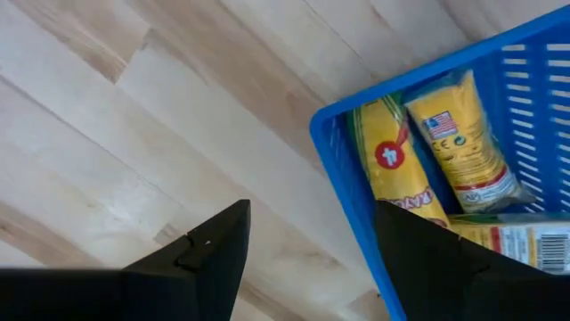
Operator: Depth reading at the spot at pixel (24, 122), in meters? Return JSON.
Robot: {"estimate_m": 0.188}
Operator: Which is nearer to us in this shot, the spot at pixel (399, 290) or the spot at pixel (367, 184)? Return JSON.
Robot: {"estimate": "spot at pixel (399, 290)"}
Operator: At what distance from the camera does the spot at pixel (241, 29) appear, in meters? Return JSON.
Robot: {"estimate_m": 0.157}
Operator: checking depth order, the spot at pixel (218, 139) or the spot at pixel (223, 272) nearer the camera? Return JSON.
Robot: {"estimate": "spot at pixel (223, 272)"}
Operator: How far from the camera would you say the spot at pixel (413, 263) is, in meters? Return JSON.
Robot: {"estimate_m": 0.078}
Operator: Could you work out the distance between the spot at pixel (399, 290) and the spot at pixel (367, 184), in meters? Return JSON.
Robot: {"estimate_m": 0.087}
